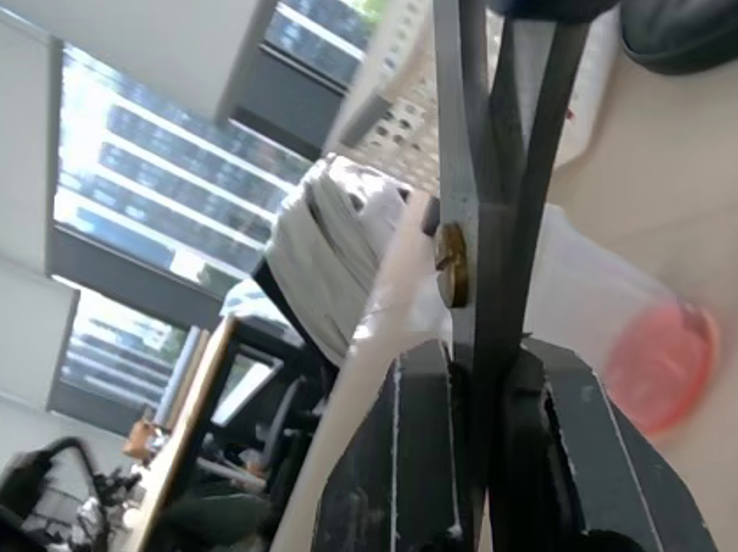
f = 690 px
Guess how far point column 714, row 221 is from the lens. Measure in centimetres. 29.5 cm.
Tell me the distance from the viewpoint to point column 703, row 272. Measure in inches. 11.4 in.
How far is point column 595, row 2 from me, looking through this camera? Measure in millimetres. 64 mm.
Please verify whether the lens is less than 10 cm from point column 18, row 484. No.
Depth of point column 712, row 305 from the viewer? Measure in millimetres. 276 mm.
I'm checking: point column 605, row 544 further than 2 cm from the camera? Yes.
